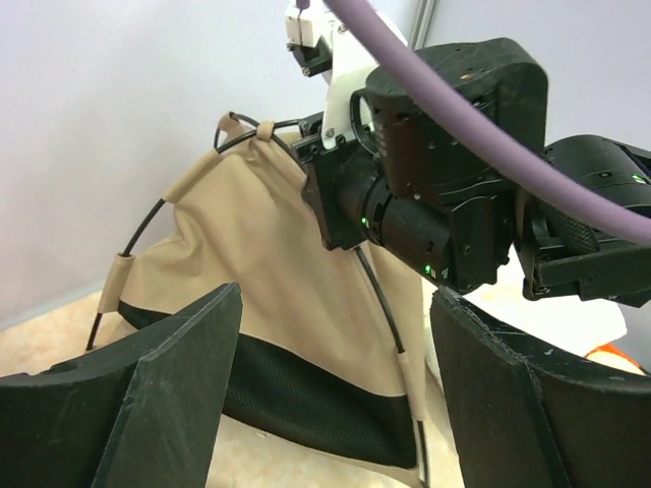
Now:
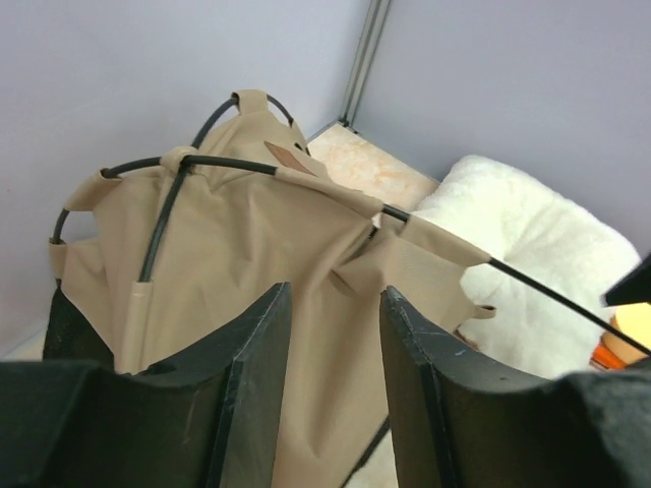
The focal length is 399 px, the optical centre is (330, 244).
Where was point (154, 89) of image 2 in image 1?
[202, 130]
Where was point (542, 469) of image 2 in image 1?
on the gripper
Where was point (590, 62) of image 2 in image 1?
[570, 131]
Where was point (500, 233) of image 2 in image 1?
hidden
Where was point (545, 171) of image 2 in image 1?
hidden
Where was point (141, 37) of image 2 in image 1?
[195, 96]
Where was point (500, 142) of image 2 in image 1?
hidden
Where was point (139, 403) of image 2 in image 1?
on the gripper
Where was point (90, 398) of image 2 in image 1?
on the gripper
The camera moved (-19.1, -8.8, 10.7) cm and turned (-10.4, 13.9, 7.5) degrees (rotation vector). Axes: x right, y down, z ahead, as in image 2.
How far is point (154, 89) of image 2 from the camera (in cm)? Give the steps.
Match in image 1: (202, 130)
Lens distortion: small
Corrected for the turn = (202, 130) rotated by (10.4, -13.9, -7.5) degrees = (46, 54)
Disparity in x = 46 − 154 = -108 px
Pixels from centre = 46 − 330 = -284 px
Depth = (focal length × move right − pixels from centre × move ahead) ÷ disparity = (399 × (-19.1) − (-284) × 10.7) ÷ (-108) = (-7620.9 − (-3038.8)) ÷ (-108) = -4582.1 ÷ (-108) = 42.4 cm
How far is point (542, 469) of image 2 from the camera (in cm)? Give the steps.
Match in image 1: it moves with the camera, so can't triangulate
Depth by eye ≈ 3.7 cm
